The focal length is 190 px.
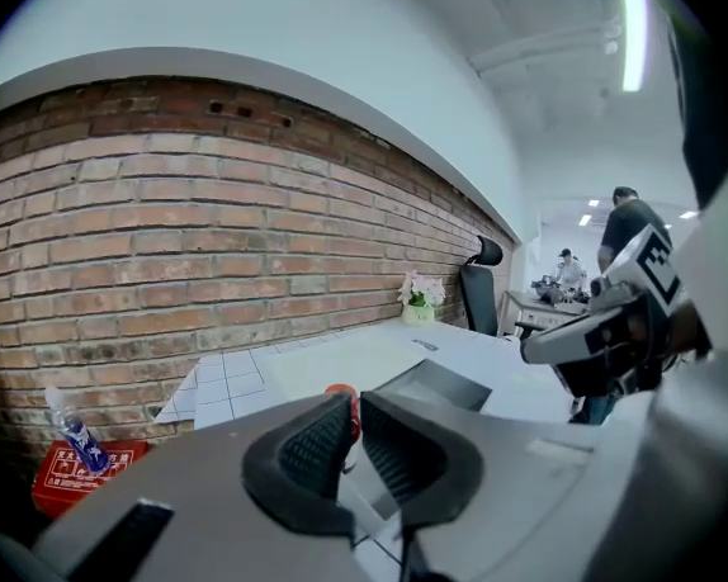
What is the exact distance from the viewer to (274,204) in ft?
1.443

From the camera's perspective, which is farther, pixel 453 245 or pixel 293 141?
pixel 453 245

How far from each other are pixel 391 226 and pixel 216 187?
0.581 metres

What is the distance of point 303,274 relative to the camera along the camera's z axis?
518 mm

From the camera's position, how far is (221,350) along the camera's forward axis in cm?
39.2

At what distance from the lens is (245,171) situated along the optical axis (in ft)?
1.242

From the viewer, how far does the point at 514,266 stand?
2389mm

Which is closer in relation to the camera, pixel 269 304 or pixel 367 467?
pixel 367 467

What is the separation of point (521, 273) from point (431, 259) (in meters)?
2.390

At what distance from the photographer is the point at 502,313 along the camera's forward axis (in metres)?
2.251

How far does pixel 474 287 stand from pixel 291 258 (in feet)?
3.407

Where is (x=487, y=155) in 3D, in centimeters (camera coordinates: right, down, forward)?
(84.2, -91.8, 102.6)

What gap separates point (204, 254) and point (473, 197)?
4.378 feet

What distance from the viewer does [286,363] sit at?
10.27 inches

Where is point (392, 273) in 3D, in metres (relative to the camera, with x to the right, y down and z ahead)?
(0.113, -0.071, 0.752)

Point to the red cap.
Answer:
(343,388)

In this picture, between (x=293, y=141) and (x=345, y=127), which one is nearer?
(x=293, y=141)

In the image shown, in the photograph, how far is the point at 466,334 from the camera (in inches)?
24.98
